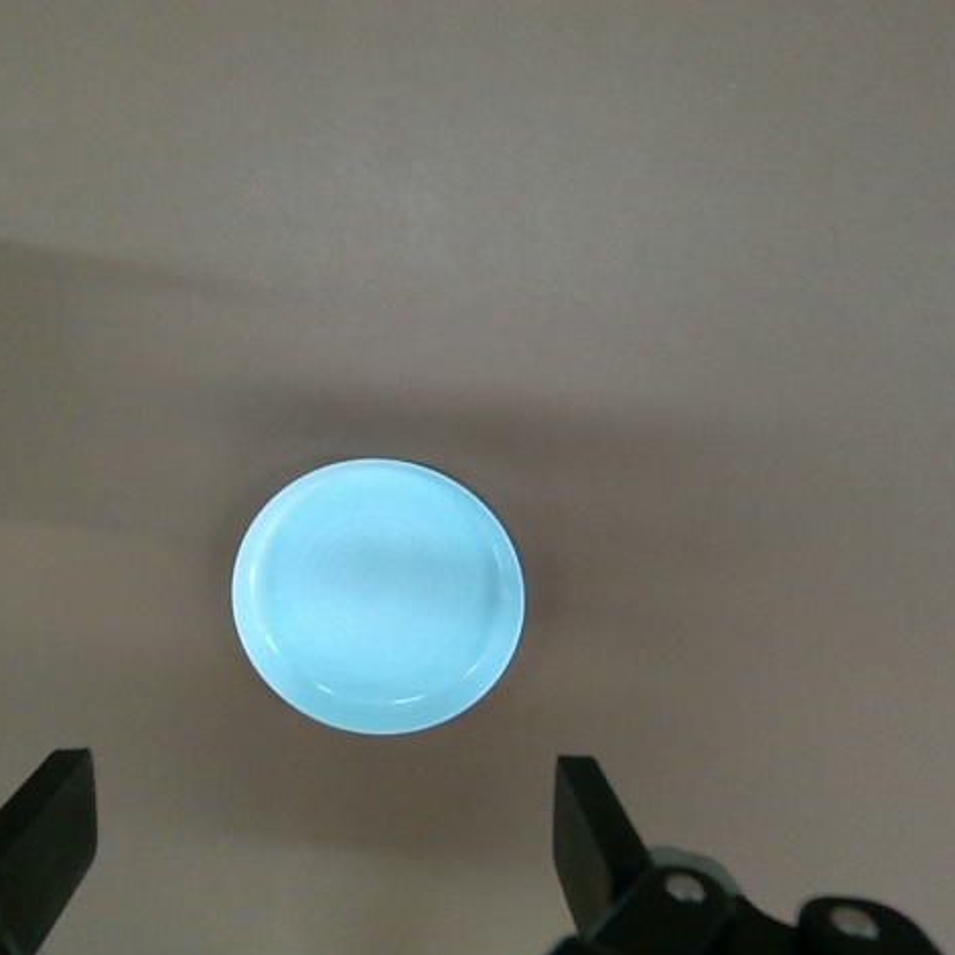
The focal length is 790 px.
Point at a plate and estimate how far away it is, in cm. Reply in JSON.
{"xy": [376, 586], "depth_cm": 51.2}
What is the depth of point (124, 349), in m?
0.489
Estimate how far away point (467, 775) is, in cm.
53.9
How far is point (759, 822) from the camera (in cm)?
52.9
